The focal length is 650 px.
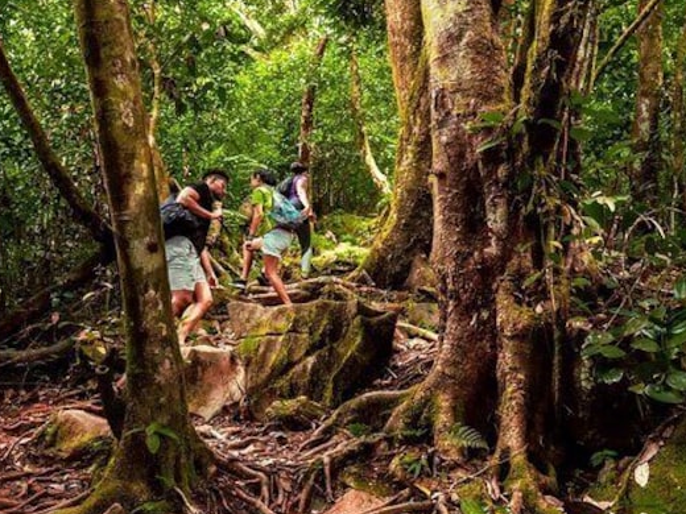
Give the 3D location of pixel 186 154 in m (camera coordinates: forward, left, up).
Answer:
(12.10, 2.96, 1.93)

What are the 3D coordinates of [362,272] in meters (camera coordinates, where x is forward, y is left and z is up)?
(7.77, -0.22, -0.18)

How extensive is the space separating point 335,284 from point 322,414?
8.81 ft

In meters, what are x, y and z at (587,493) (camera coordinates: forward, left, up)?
(3.52, -1.29, -1.26)

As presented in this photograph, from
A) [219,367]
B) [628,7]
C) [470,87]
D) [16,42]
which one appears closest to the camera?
[470,87]

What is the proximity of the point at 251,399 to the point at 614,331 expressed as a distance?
3.42 metres

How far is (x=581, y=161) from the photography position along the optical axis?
384 centimetres

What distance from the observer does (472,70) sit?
13.8ft

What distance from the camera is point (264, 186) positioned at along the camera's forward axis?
28.3 feet

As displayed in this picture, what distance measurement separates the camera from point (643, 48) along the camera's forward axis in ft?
28.5

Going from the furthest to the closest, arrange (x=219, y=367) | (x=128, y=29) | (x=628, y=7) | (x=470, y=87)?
(x=628, y=7), (x=219, y=367), (x=470, y=87), (x=128, y=29)

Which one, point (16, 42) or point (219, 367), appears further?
point (16, 42)

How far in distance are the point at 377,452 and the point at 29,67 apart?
7.09 metres

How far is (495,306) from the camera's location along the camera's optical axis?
3975mm

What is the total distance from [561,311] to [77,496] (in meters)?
2.94

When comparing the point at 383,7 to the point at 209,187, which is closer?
the point at 209,187

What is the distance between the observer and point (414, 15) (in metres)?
8.31

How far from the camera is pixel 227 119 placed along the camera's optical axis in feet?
50.0

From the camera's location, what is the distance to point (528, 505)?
3333 millimetres

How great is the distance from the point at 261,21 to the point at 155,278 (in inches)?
826

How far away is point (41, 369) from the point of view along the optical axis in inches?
270

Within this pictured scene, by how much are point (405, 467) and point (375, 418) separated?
827mm

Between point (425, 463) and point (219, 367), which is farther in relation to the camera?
point (219, 367)
